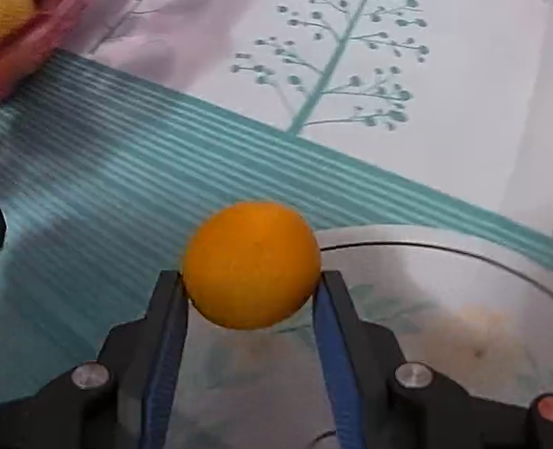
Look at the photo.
(1) What's the as-the-crow-flies distance from the spot at (74,409) to the spot at (293,380)?
A: 33.4 cm B: 8.9 cm C: 17.2 cm
Solution: B
(2) How big is the depth gap between the spot at (293,380) and the spot at (259,204)?
A: 1.6 cm B: 5.6 cm C: 10.5 cm D: 3.0 cm
Solution: D
(3) Estimate how far from the lens the spot at (237,101) is.
A: 119.1 cm B: 20.2 cm C: 36.5 cm D: 66.0 cm
Solution: B
(4) Find the distance between the spot at (206,417) and the camera.
A: 8.9 cm B: 14.8 cm C: 5.4 cm D: 24.6 cm
Solution: B
(5) Depth reading at the spot at (74,409)?
A: 1.3 cm B: 2.3 cm C: 7.2 cm D: 4.0 cm
Solution: C
(6) What is the depth value of the spot at (222,109)?
A: 10.3 cm B: 14.4 cm C: 20.2 cm
Solution: C
